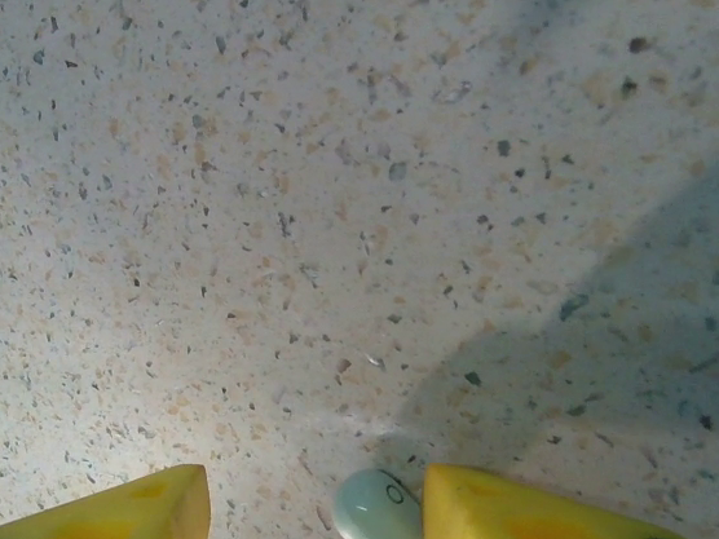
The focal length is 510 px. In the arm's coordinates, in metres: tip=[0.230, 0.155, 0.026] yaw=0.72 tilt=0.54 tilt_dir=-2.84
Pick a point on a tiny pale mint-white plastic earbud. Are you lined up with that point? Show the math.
Tiny pale mint-white plastic earbud: at (375, 511)
Spot straight below the gripper: (355, 445)
Offset right in the picture ≈ 0.008 m
Offset up in the picture ≈ -0.009 m
Picture right, in the arm's axes = (cos(yaw), sin(yaw)) = (cos(0.72), sin(0.72)) = (0.752, 0.659)
Picture up, in the arm's axes = (-sin(yaw), cos(yaw)) = (-0.659, 0.752)
Move = offset right · picture right + offset up · picture up = 0.008 · (0.752, 0.659) + (-0.009) · (-0.659, 0.752) = (0.012, -0.001) m
New position = tip + move = (0.230, 0.155) + (0.012, -0.001) = (0.242, 0.154) m
Distance to move = √(0.012² + (-0.001)²) = 0.012 m
Lined up (within 0.02 m)? 0.012 < 0.02, so yes
